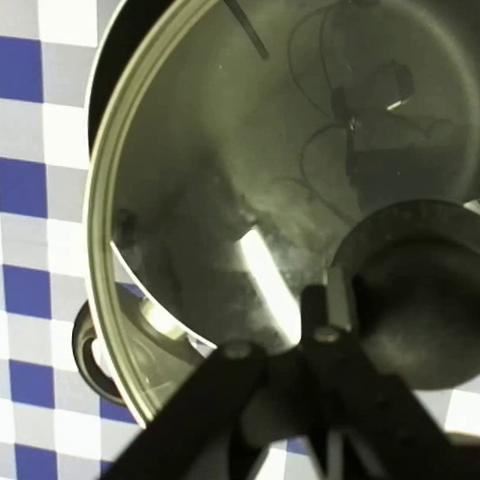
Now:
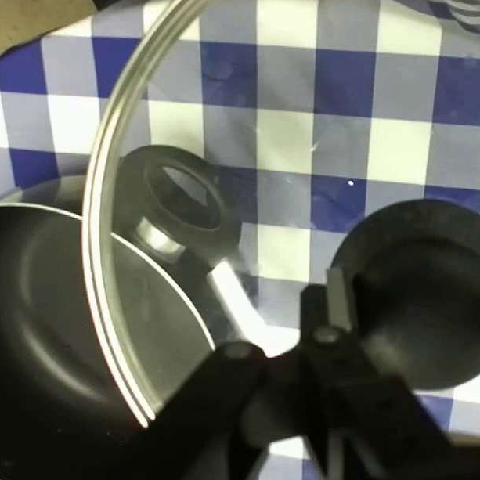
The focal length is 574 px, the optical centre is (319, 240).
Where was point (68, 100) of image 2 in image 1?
out of view
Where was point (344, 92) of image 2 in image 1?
out of view
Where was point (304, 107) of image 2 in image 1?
out of view
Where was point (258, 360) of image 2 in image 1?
on the gripper
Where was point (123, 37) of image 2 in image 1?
out of view
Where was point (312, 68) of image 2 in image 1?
out of view
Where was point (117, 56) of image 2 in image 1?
out of view
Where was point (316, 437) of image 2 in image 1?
on the gripper
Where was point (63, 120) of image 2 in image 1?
out of view
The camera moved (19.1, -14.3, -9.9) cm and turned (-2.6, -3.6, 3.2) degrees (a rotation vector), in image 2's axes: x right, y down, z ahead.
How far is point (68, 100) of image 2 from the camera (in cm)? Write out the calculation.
Match in image 1: out of view, so can't triangulate
Depth by eye ≈ 42.9 cm
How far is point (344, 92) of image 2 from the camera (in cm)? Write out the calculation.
Match in image 1: out of view, so can't triangulate
Depth by eye ≈ 38.8 cm
